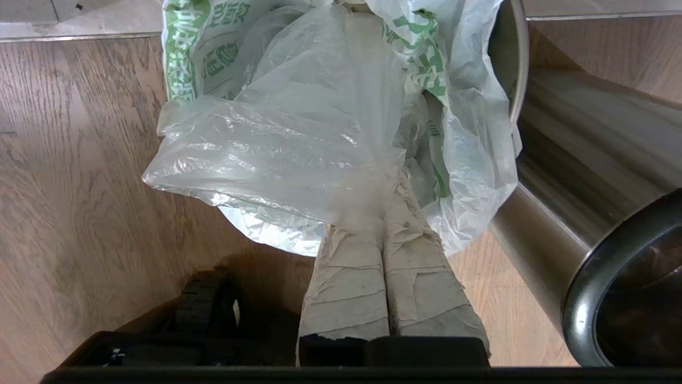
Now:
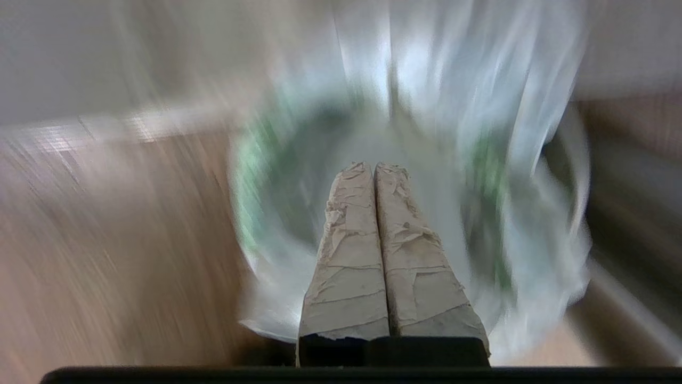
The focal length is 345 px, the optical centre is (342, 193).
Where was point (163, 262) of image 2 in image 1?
[101, 192]
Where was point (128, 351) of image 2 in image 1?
[69, 290]
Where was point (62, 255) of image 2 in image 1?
out of view
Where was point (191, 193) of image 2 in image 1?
[128, 115]
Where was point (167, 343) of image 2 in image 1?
[112, 279]
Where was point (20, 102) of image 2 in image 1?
out of view
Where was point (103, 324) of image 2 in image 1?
[37, 261]
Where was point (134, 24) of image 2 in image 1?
out of view
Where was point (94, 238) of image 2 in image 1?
[15, 165]
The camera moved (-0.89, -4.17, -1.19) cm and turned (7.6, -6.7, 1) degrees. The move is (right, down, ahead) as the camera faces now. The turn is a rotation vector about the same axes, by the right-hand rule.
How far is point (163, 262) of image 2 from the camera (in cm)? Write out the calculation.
In image 1: (101, 192)
Lens distortion: small
Corrected for the turn = (101, 192) rotated by (-7.6, 6.7, -1) degrees = (155, 240)
Shift in y = 240 − 262 = -22 px
Pixels from centre = 240 − 193 = 47 px
Depth = (focal length × move down − pixels from centre × move ahead) ÷ shift = (345 × (-4.17) − 47 × (-1.19)) ÷ (-22) = (-1438.65 − (-55.93)) ÷ (-22) = -1382.72 ÷ (-22) = 62.9 cm
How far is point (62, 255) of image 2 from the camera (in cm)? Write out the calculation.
In image 1: out of view, so can't triangulate
Depth by eye ≈ 66.4 cm
